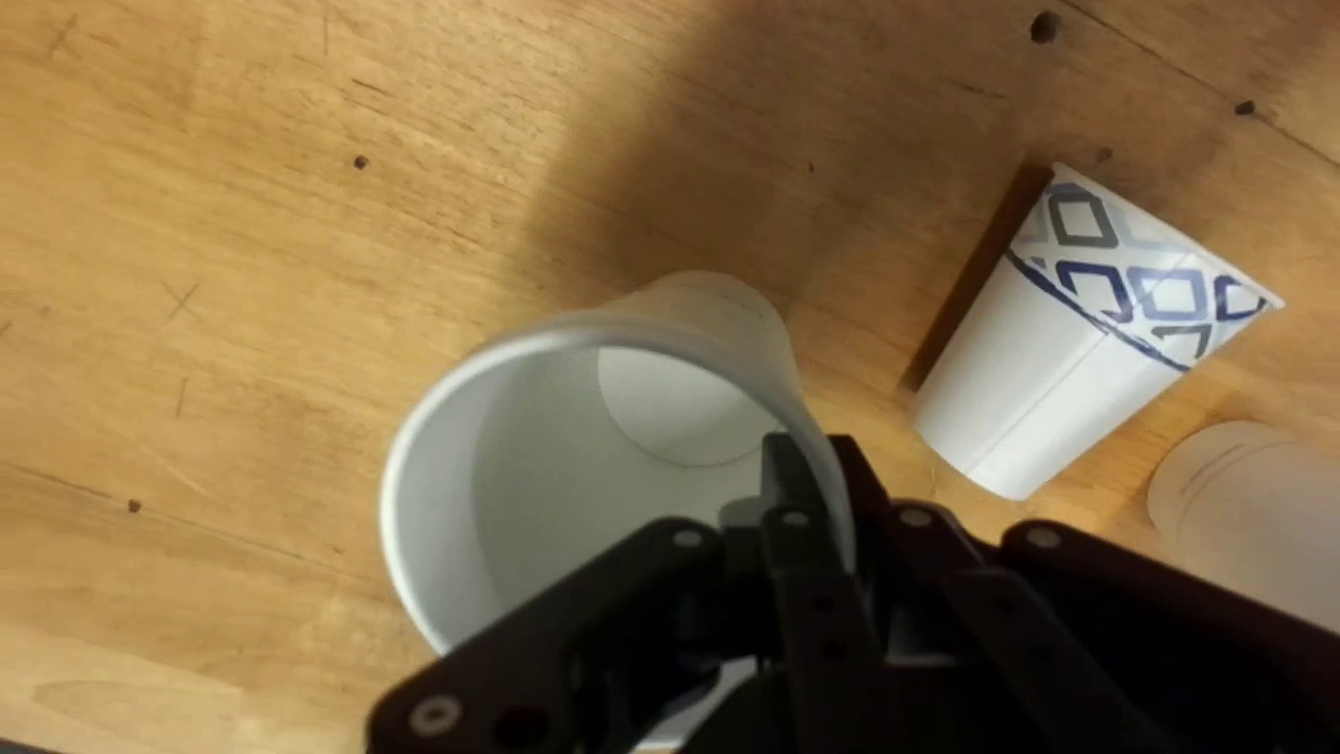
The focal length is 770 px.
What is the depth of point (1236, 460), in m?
0.289
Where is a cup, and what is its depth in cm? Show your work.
Pixel: (1110, 305)
Edge pixels: (1010, 499), (1172, 228)
Span in the image = √((1172 − 1010)² + (499 − 228)²) = 316 px
Actual span ≈ 9.8 cm
Distance = focal length × actual span ÷ span in the image = 770 × 9.8 ÷ 316 = 23.9 cm
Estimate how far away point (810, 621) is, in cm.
9.4
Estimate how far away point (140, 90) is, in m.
0.243
